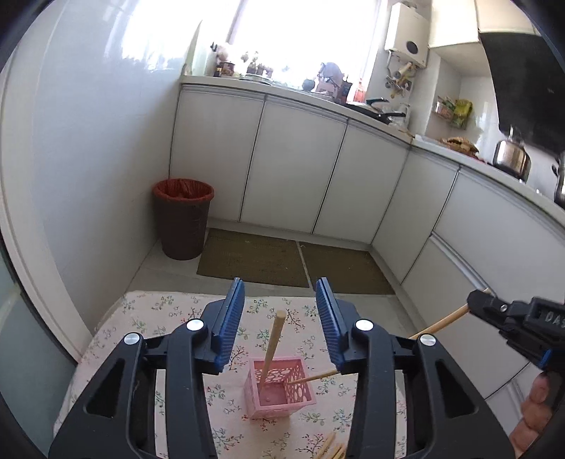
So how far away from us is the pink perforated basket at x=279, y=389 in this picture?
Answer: 0.296 m
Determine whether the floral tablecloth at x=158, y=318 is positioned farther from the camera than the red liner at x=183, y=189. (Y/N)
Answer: N
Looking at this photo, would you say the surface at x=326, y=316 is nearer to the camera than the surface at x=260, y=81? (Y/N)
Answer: Y
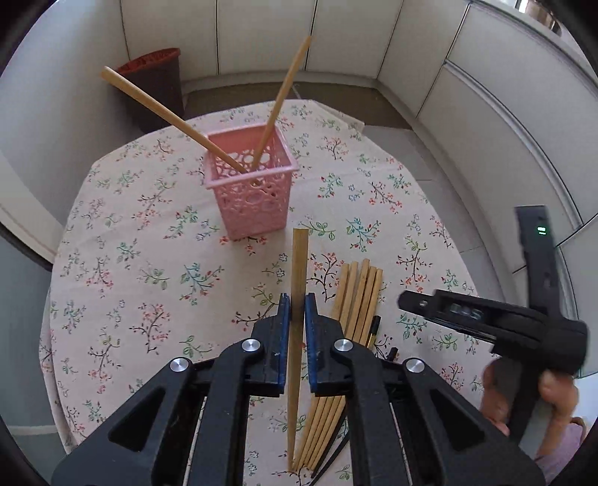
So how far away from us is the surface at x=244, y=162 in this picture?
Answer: 0.236 m
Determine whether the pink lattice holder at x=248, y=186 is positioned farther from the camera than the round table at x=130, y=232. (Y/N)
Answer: N
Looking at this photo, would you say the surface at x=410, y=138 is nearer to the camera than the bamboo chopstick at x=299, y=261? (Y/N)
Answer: N
